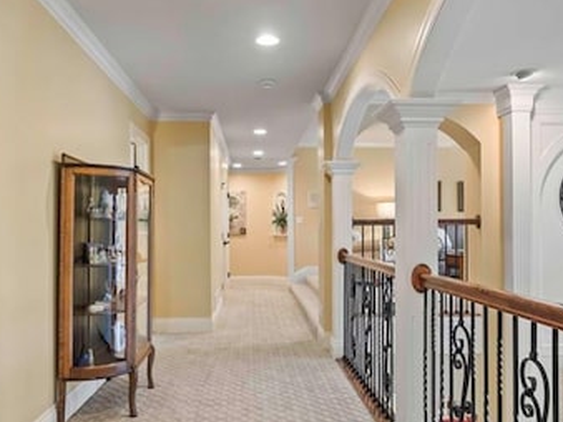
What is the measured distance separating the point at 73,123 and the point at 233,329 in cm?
324

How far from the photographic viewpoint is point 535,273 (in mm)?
4955

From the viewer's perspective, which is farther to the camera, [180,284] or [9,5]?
[180,284]

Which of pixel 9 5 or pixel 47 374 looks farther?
pixel 47 374

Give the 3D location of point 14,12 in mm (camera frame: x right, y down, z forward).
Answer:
(-1256, -930, 2447)

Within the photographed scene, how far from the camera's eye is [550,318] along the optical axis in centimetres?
141

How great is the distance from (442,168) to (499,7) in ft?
20.9

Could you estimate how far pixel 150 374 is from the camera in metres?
3.67

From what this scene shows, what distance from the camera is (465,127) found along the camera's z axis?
4.99 meters

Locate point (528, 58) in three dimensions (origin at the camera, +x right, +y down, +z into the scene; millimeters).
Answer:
(1842, -1133, 4000)

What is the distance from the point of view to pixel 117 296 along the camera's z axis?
332 centimetres

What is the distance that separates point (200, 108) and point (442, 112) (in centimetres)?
365

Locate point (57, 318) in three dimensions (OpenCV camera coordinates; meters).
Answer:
(-1.28, 0.61, 2.97)

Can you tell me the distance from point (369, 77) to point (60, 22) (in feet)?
6.12

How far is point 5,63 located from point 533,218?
177 inches

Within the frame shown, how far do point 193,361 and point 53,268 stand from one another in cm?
189

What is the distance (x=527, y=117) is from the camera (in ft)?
15.9

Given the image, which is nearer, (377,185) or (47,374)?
(47,374)

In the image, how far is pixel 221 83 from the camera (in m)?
4.78

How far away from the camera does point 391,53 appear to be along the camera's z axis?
9.26ft

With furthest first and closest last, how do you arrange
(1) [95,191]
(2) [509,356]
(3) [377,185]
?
1. (3) [377,185]
2. (2) [509,356]
3. (1) [95,191]

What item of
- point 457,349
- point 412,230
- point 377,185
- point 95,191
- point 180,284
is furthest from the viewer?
point 377,185

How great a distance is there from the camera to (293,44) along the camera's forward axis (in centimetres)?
374
